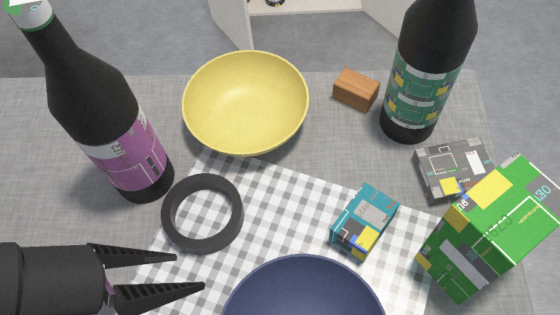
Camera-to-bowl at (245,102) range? 663 millimetres
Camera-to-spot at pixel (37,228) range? 592 millimetres
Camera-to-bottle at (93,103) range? 429 millimetres
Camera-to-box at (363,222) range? 527 millimetres
